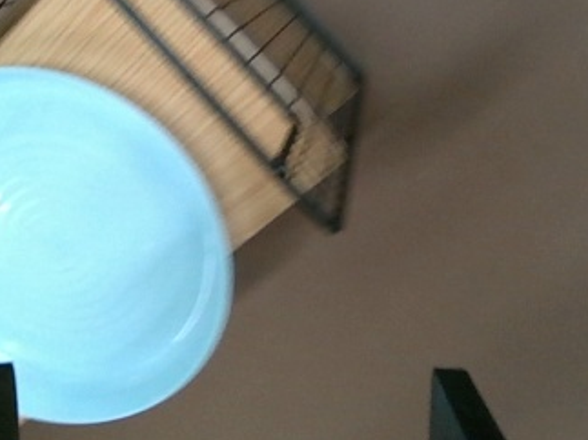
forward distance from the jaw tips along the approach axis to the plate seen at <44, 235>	161 mm
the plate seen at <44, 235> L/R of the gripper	Left
